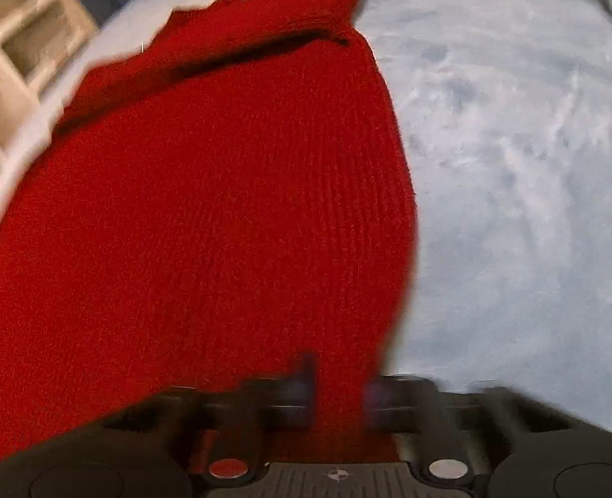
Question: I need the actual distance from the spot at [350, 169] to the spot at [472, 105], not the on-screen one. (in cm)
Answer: 11.8

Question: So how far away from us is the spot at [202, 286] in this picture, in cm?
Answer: 18.4

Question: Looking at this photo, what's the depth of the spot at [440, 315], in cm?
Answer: 16.7

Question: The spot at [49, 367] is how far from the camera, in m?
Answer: 0.184

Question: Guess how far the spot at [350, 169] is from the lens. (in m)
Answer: 0.202

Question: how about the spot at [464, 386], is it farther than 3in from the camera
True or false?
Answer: True

